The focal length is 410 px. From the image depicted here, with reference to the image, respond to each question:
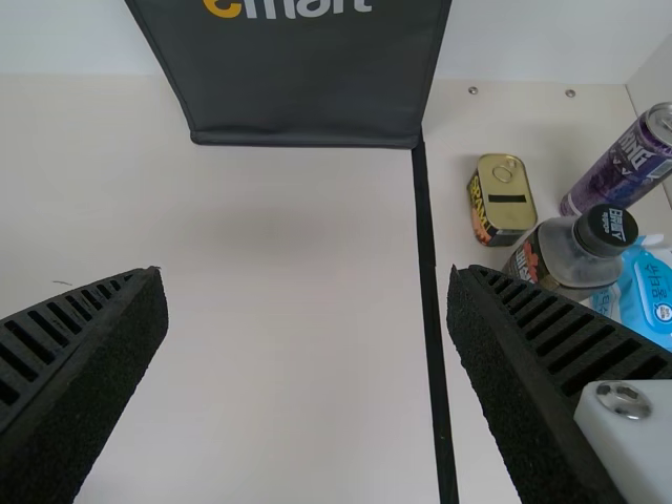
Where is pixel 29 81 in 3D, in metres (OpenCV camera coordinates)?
(-0.442, -0.245, 0.587)

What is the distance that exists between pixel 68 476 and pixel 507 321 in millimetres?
85

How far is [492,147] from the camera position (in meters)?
0.55

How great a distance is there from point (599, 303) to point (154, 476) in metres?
0.47

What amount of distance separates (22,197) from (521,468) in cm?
61.6

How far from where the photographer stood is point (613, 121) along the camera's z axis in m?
0.57

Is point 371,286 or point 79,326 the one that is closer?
point 79,326

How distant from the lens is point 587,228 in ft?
1.06

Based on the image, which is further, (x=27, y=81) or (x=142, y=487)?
(x=27, y=81)

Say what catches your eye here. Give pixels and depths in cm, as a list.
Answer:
- blue pack (650,295): 37.4 cm
- black strip (433,305): 45.5 cm
- bottle (576,253): 34.1 cm
- tin (503,201): 46.5 cm
- purple can (620,167): 41.5 cm

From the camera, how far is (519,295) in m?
0.09

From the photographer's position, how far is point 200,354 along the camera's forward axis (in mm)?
430

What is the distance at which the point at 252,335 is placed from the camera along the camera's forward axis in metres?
0.44

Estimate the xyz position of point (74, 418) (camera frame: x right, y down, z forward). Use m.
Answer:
(-0.045, 0.029, 0.070)

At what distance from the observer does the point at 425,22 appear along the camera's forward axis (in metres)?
0.39

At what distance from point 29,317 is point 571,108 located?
669 millimetres

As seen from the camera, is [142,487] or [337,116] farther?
[337,116]

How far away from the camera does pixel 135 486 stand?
378 mm
